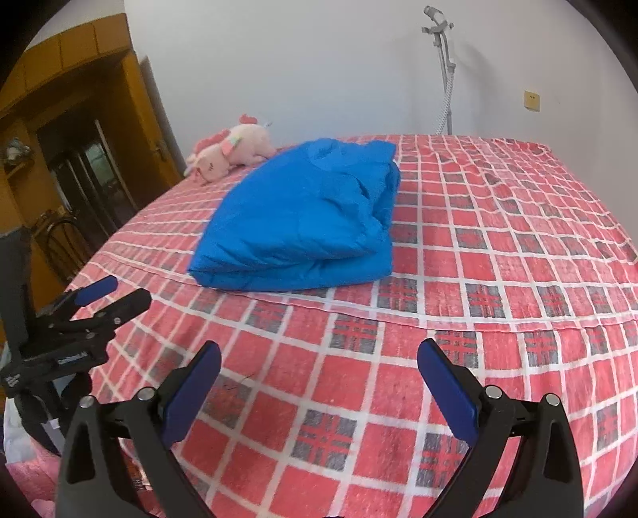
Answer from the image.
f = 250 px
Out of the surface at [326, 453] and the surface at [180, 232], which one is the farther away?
surface at [180, 232]

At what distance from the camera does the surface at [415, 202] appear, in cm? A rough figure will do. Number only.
36

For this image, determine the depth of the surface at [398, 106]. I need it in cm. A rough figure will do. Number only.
93

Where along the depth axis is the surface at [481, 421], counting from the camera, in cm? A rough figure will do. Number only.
6

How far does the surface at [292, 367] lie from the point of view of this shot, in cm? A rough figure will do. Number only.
20

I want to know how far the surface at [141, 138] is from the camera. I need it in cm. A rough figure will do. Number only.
140

